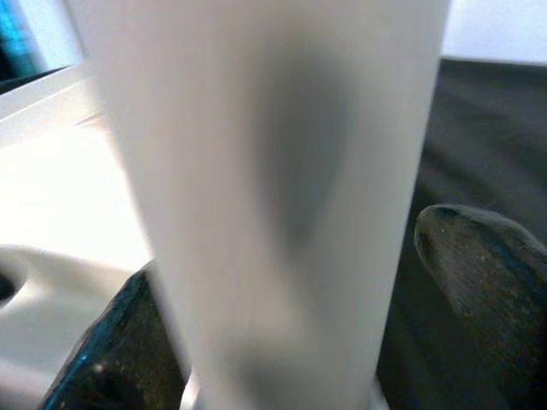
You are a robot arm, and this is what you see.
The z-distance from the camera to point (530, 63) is 436 millimetres.
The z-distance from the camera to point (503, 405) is 60 millimetres.
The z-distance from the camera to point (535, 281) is 63 millimetres.
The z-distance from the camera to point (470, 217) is 81 millimetres.
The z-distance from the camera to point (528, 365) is 61 millimetres.
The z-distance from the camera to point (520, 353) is 63 millimetres.
